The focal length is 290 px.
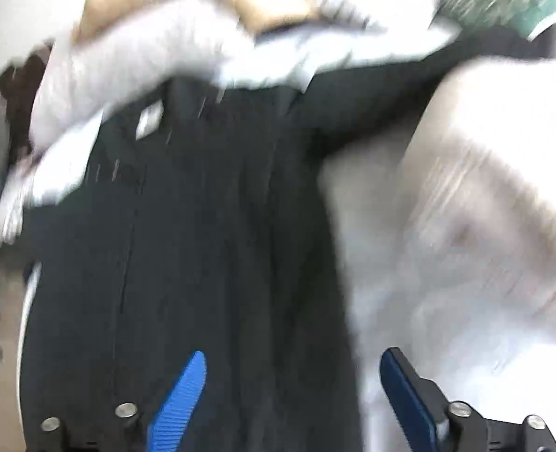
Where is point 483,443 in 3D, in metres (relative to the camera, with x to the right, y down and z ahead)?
(0.052, 0.052, 0.043)

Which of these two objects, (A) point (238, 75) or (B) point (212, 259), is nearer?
(B) point (212, 259)

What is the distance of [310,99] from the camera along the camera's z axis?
375 millimetres

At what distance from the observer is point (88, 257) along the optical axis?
1.345 feet

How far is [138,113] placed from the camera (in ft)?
1.772

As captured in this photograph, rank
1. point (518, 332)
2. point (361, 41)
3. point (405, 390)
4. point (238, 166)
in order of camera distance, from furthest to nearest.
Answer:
point (361, 41), point (238, 166), point (518, 332), point (405, 390)

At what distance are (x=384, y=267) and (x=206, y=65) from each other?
1.807 feet

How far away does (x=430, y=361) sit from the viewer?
8.02 inches

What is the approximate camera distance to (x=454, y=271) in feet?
0.762

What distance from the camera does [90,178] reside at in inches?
19.97

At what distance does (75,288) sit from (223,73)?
50.9 cm

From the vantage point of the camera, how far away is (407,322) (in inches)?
8.75

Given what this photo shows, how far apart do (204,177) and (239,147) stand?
2.42 inches

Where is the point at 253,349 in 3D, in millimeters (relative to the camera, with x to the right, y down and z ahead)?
(-23, 107, 235)

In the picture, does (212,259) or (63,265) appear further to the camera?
(63,265)

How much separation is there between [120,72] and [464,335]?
80.1cm

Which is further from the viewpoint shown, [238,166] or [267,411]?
[238,166]

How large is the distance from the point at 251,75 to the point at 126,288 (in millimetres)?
460

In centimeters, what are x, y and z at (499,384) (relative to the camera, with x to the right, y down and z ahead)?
(21.0, 13.9, 18.0)

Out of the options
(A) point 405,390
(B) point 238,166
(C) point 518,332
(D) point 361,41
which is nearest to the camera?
(A) point 405,390

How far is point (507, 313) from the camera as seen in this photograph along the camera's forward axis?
8.09 inches

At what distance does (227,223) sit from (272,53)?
42.7 centimetres

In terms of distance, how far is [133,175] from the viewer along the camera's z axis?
0.451m
